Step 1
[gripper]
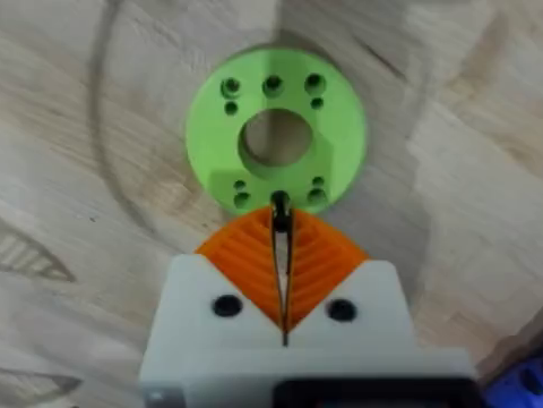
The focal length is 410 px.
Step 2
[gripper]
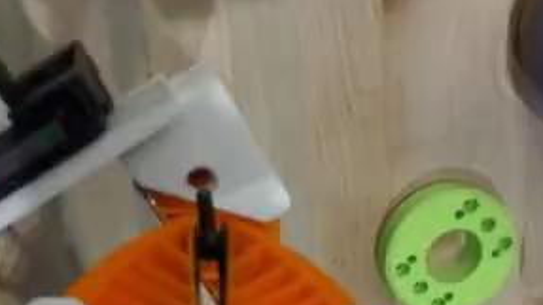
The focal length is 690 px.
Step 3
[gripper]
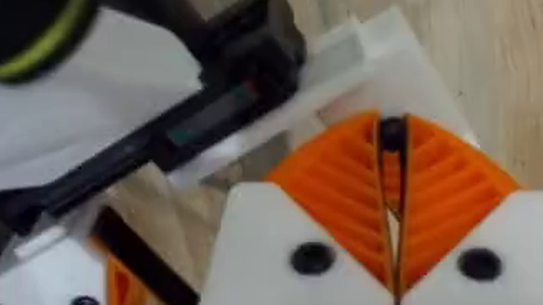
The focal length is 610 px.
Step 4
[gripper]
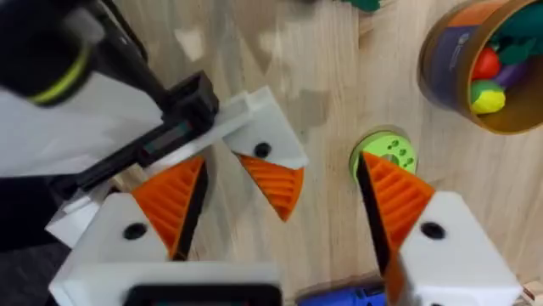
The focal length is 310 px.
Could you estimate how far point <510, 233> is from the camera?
54.4 cm
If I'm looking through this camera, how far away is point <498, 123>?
34.8 cm
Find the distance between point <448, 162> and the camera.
45.8 cm
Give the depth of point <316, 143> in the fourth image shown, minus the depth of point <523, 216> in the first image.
16.7 cm
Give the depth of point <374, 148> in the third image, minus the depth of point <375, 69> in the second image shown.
-25.1 cm
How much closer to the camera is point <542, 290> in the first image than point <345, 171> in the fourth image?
16.7 cm
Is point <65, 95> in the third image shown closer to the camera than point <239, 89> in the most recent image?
yes
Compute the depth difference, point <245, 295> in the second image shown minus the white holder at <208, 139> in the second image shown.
-5.1 cm
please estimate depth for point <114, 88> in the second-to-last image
15.1 cm
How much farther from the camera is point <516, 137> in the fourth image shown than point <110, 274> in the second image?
29.2 cm
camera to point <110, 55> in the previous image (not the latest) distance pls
14.5 cm
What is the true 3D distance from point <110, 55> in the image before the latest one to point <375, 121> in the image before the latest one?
7.9 cm
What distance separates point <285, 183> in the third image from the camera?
16.9 cm
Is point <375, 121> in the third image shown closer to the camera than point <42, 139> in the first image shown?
yes
